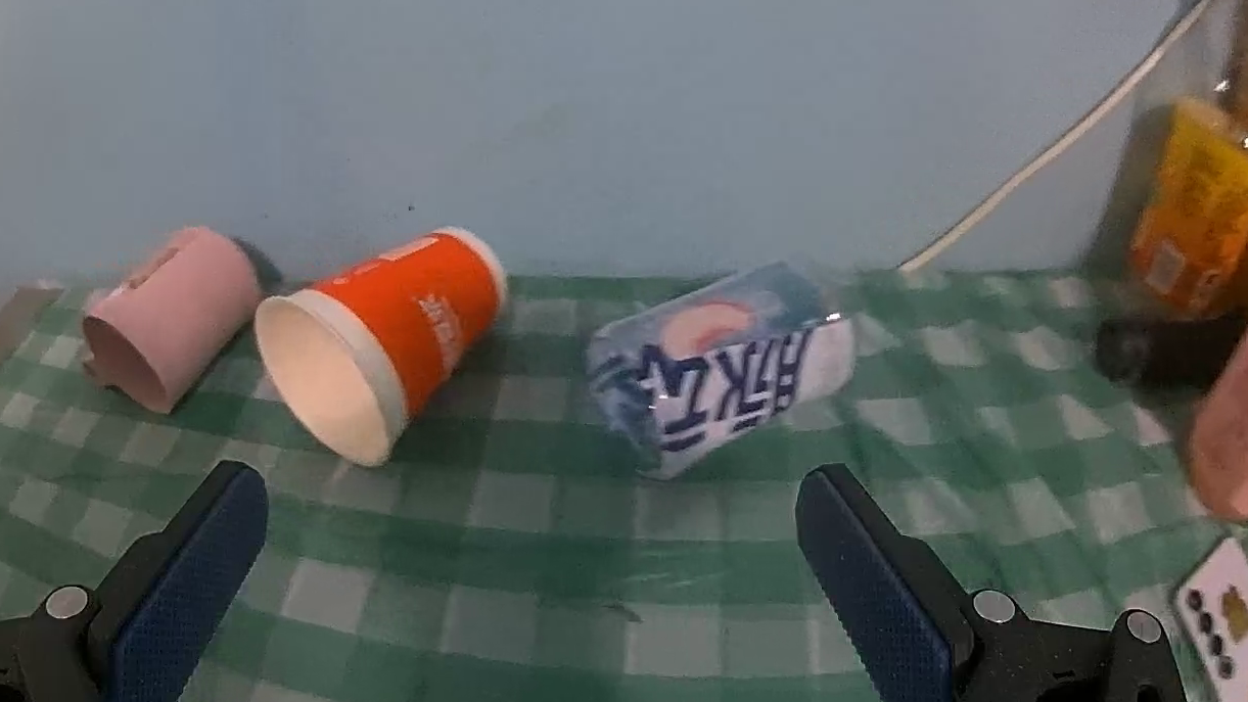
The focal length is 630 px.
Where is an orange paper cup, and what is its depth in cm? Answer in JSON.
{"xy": [357, 346], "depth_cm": 24.3}
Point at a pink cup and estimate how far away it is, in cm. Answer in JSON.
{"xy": [158, 328], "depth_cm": 29.0}
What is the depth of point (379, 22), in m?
0.295
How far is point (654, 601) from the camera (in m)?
0.220
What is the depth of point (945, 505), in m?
0.226
